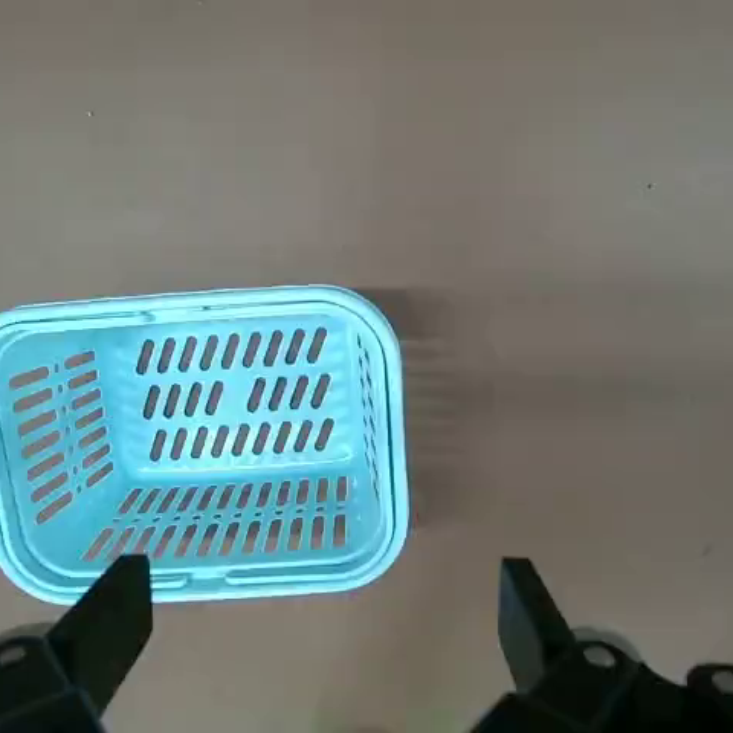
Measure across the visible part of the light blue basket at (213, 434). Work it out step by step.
Real size ≈ 23.3 cm
Opposite edges: (173, 296), (192, 599)
Size in the image = √((192 − 173)² + (599 − 296)²) = 304 px
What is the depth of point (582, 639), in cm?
10.3
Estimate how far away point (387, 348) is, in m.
0.418
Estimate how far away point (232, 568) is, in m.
0.474
